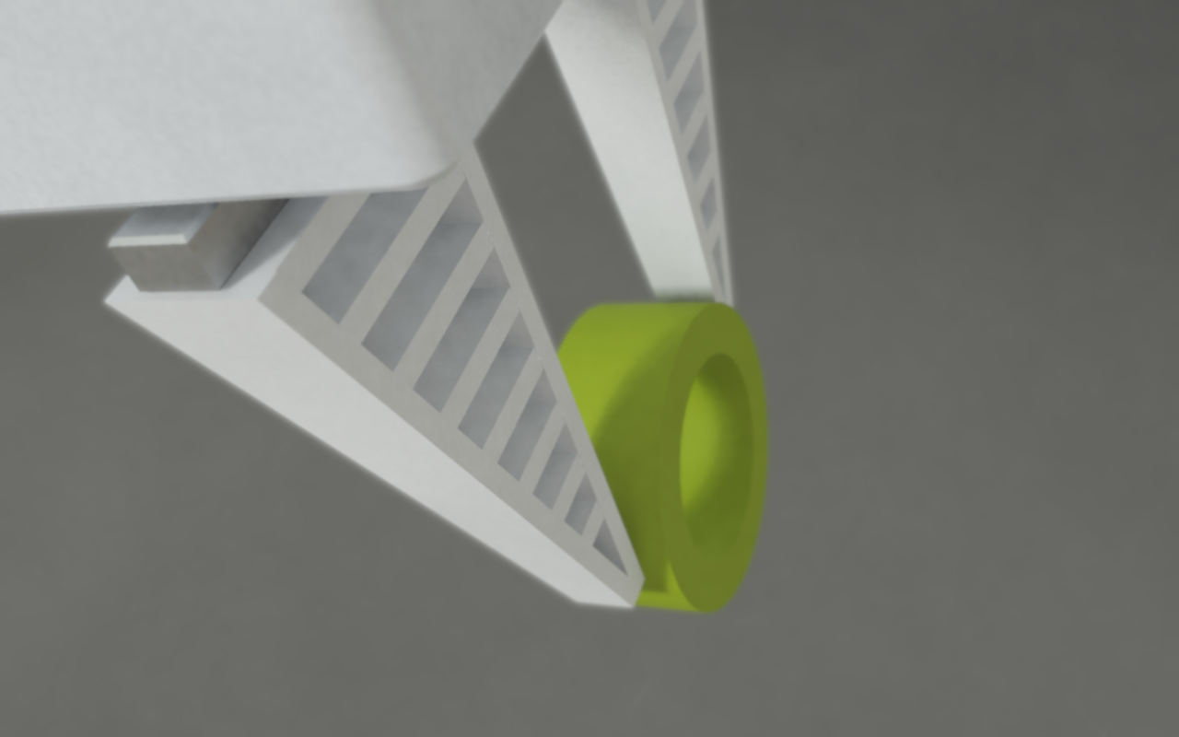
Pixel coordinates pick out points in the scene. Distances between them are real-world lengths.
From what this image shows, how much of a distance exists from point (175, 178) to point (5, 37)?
0.02m

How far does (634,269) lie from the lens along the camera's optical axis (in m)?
0.50

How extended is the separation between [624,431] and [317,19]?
0.10 meters

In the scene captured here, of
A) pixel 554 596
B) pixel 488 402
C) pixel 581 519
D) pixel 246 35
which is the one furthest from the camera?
pixel 554 596

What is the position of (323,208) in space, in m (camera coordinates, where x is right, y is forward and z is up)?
(-0.023, 0.109, 0.014)

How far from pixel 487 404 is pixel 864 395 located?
34.2cm

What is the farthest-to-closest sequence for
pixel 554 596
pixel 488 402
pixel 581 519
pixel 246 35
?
pixel 554 596, pixel 581 519, pixel 488 402, pixel 246 35

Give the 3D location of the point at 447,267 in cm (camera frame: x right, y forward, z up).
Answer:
(-1.5, 13.0, 1.0)

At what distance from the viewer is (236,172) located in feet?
0.32

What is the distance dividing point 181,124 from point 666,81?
98 mm

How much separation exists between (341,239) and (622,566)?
7.1 centimetres

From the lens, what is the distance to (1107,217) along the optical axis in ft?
1.71

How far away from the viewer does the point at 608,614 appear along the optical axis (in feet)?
1.34

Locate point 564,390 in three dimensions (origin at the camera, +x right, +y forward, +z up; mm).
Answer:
(-3, 154, -3)

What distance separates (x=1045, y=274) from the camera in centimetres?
50.0

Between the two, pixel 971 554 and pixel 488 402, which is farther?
pixel 971 554

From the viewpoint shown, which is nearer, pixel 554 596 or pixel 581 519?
pixel 581 519

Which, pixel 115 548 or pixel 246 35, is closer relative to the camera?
pixel 246 35

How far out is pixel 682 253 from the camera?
19.8 cm

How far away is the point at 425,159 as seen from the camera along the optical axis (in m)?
0.09

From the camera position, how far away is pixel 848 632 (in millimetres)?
407

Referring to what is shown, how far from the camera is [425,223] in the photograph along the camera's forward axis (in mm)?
123

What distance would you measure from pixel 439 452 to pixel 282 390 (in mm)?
18
